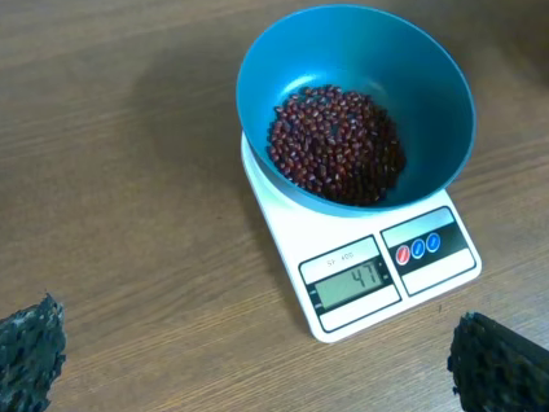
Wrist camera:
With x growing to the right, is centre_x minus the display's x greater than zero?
no
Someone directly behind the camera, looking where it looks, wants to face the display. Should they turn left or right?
right
